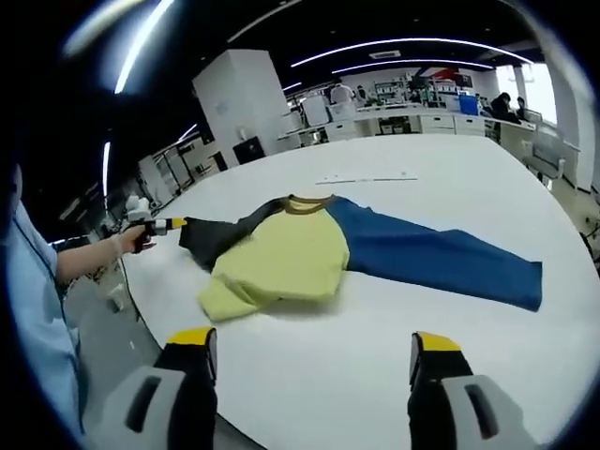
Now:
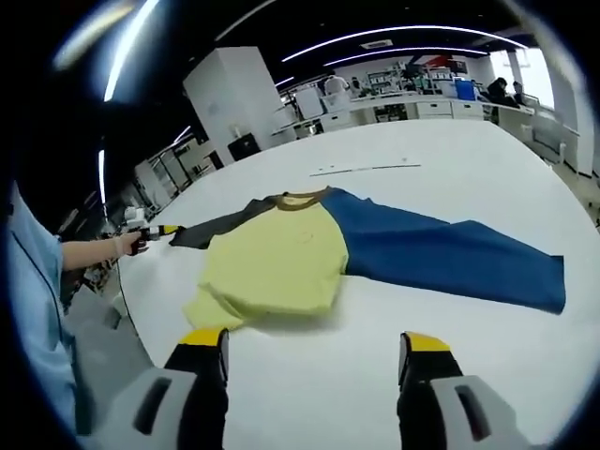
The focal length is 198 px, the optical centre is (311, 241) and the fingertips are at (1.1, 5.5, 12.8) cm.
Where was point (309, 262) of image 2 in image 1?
[316, 259]
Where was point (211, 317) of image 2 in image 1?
[225, 304]
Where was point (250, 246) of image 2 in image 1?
[261, 244]
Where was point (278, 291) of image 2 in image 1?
[289, 281]
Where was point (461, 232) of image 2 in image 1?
[448, 238]
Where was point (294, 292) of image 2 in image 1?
[303, 282]
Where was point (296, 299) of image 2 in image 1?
[306, 287]
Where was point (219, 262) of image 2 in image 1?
[233, 256]
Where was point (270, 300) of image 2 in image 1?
[283, 287]
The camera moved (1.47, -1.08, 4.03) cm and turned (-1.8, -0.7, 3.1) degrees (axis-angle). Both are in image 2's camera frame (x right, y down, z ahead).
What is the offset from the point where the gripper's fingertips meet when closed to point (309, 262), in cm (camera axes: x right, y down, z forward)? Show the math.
In image 1: (316, 259)
Lens distortion: small
Without the rotation = (316, 259) rotated by (1.8, 0.7, -3.1) degrees = (319, 252)
Parallax in x = 319 - 309 = 10 px
Pixels from centre = 319 - 311 = 8 px
Depth = (focal length × move right - pixels from centre × move ahead) / parallax = (198 × 1.47 - 8 × 4.03) / 10 = (291.06 - 32.24) / 10 = 258.82 / 10 = 25.9 cm
Right of the camera ≈ -0.2 cm
Down from the camera ≈ 2.9 cm
Offset = (right, down, depth) - fingertips = (-0.2, 2.9, 25.9) - (1.1, 5.5, 12.8) = (-1.3, -2.6, 13.1) cm
Is that point where the fingertips would close? no
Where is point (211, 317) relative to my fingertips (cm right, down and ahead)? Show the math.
In image 1: (225, 304)
Lens distortion: too large to triangulate
Depth ≈ 22.8 cm
Right of the camera ≈ -13.5 cm
Down from the camera ≈ 10.3 cm
Offset = (right, down, depth) - fingertips = (-13.5, 10.3, 22.8) - (1.1, 5.5, 12.8) = (-14.6, 4.8, 10.0) cm
Is that point where the fingertips would close? no
